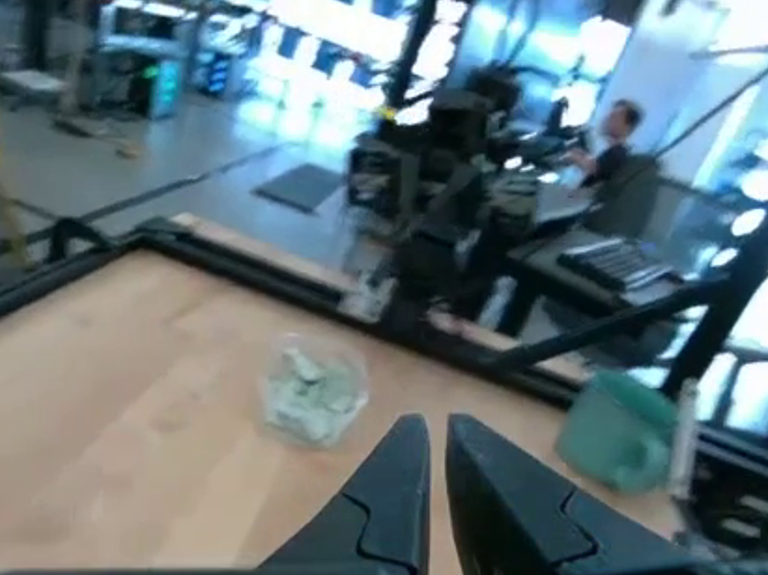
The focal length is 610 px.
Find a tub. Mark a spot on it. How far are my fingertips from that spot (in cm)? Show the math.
Where the fingertips would meet: pixel (432, 433), depth ≈ 11.0 cm
Tub: pixel (318, 394), depth ≈ 59.1 cm
Forward = object depth - fingertip depth = 59.1 - 11.0 = 48.1 cm
Right of the fingertips ≈ -6.6 cm
Down from the fingertips ≈ 4.7 cm
Distance = sqrt(forward^2 + right^2 + down^2) = sqrt(48.1^2 + (-6.6)^2 + 4.7^2) = 48.8 cm
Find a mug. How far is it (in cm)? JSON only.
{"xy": [615, 430], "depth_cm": 64.0}
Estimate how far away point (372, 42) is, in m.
4.691
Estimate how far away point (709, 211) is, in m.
2.617
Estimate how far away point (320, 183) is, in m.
4.696
